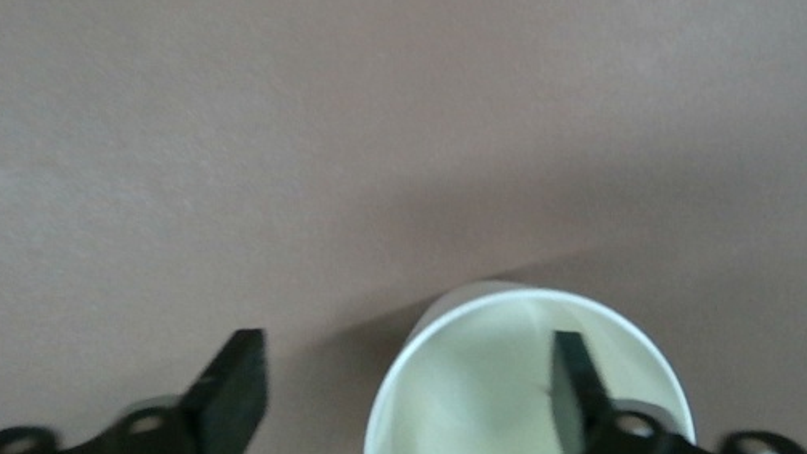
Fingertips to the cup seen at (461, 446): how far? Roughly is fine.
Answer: 2 inches.
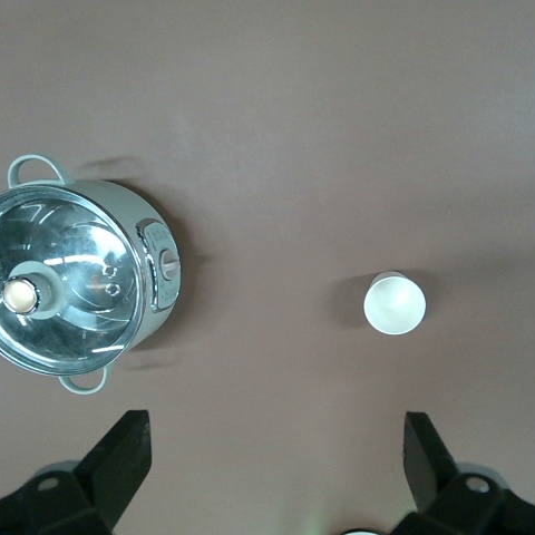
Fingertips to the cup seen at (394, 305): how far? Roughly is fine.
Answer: 16 inches.
